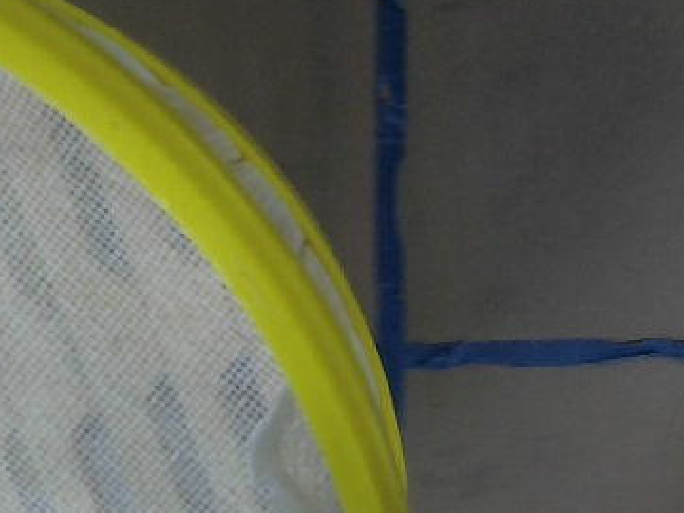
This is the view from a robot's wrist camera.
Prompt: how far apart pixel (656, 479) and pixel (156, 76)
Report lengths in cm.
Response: Close to 27.6 cm.

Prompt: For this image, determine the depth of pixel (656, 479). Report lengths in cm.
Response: The depth is 33.0 cm.

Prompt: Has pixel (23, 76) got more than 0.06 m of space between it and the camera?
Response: Yes

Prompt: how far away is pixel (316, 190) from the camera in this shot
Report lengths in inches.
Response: Maybe 12.0 in.

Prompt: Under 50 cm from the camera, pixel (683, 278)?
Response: Yes

